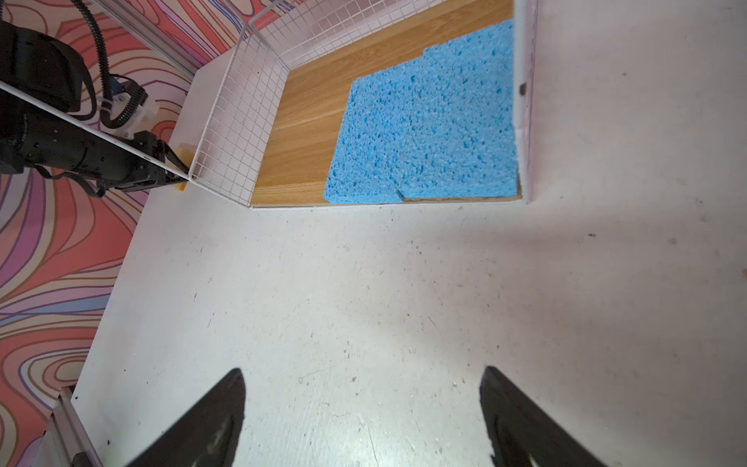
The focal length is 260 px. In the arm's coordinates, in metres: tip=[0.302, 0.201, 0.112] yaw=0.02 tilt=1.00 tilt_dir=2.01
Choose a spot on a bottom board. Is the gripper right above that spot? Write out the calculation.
Bottom board: pixel (291, 180)
Where the gripper would land: (436, 368)
Gap right in the image ≈ -0.135 m
Gap up in the image ≈ 0.176 m
Image right, in the arm's axes = (cos(yaw), sin(yaw)) = (cos(0.02), sin(0.02)) = (1.000, 0.020)
Image up, in the arm's axes = (-sin(yaw), cos(yaw)) = (-0.020, 1.000)
Move = gap right × image right + gap up × image up = -0.135 × (1.000, 0.020) + 0.176 × (-0.020, 1.000) = (-0.139, 0.173) m
Target = tip + move = (0.302, 0.201) + (-0.139, 0.173) = (0.163, 0.374) m
Length of the move = √((-0.139)² + 0.173²) = 0.222 m
Lined up (within 0.02 m)? 0.222 ≥ 0.02, so no
